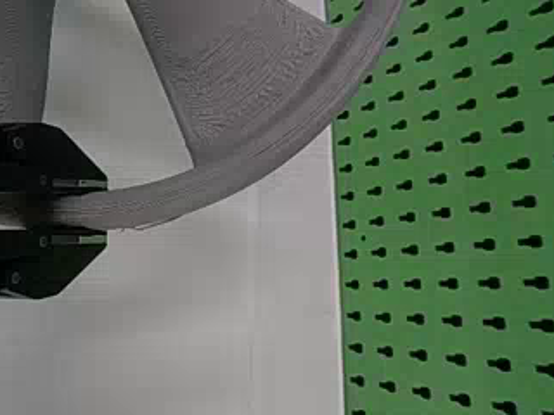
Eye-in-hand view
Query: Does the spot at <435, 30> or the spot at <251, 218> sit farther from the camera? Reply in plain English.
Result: The spot at <435, 30> is further.
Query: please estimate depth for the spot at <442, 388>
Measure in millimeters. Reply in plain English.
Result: Somewhere near 511 millimetres.
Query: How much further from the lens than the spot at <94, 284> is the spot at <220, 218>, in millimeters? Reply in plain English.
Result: The spot at <220, 218> is farther by 129 millimetres.
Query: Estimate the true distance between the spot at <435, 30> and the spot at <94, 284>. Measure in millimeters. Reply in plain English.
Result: They're about 605 millimetres apart.
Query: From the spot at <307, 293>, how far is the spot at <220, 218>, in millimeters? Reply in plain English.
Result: ~197 millimetres
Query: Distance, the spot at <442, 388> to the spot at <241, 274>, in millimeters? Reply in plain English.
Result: Best guess: 314 millimetres.
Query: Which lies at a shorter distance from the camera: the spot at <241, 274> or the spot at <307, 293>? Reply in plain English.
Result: The spot at <241, 274> is closest.
